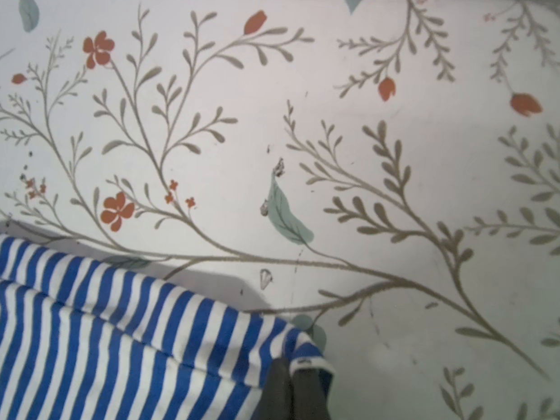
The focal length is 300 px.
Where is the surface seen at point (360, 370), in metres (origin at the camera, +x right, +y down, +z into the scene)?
(0.027, 0.049, 0.099)

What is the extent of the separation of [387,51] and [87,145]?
136 millimetres

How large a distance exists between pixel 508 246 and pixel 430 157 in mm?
35

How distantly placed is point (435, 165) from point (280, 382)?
0.080 metres

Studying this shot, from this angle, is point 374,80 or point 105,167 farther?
point 105,167

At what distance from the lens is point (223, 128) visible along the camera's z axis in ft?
0.414

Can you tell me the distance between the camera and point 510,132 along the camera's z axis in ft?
0.316

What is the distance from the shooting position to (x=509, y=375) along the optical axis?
0.087 meters

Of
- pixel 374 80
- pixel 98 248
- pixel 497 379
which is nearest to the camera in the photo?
pixel 497 379

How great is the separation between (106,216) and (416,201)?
0.126 metres

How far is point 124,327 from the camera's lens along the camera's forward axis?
0.123 metres

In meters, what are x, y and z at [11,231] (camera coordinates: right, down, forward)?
(-0.127, 0.009, 0.149)

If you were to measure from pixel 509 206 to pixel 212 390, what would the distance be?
0.116 metres

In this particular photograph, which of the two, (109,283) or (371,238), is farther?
(109,283)

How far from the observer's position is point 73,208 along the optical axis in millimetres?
141

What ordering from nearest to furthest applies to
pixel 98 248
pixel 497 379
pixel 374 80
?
pixel 497 379, pixel 374 80, pixel 98 248

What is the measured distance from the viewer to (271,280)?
111 mm

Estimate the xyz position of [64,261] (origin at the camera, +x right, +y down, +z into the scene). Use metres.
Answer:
(-0.090, 0.020, 0.132)

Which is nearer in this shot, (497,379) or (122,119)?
(497,379)

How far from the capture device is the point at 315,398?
7.6 centimetres

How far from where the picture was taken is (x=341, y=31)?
11.8 centimetres

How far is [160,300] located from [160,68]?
9.5 centimetres

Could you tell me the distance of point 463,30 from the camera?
10.5cm
